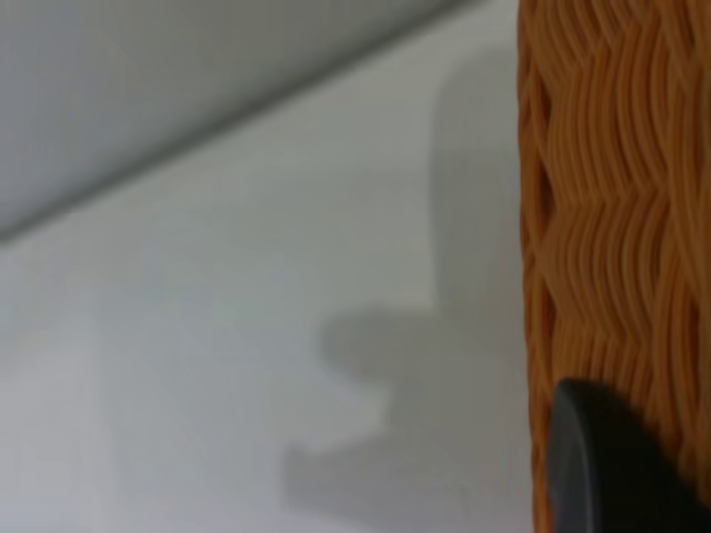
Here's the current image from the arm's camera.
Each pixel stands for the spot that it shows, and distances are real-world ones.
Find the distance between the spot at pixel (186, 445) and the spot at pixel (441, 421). Roughly 5.0 in
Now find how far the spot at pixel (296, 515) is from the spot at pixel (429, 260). Roughly 5.5 in
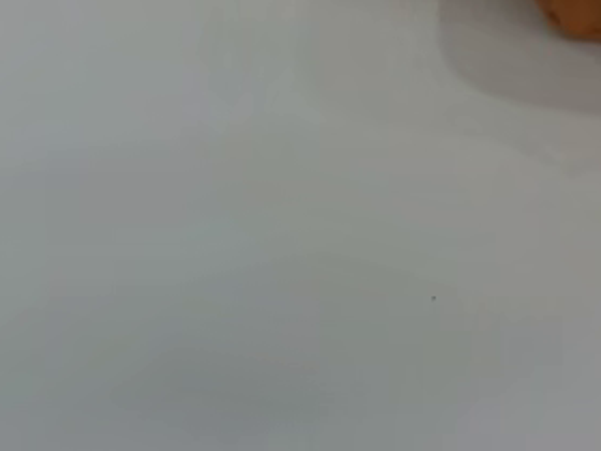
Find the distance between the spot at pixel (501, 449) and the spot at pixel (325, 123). Roughly 6.2 in
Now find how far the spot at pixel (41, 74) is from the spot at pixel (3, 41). Roughly 1.0 in
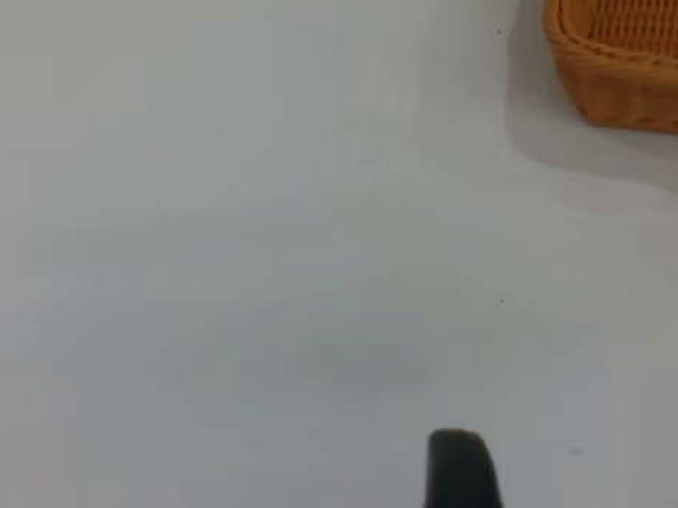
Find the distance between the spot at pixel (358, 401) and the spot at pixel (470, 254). Roughly 4.5 in
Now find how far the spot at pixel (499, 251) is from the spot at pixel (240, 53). Roughly 9.0 in
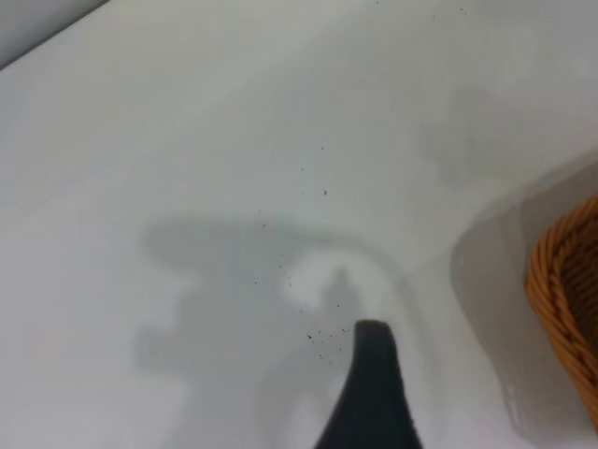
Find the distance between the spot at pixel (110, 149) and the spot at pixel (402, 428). Roughly 13.2 in
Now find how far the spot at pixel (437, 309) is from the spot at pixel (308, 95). Roughly 6.6 in
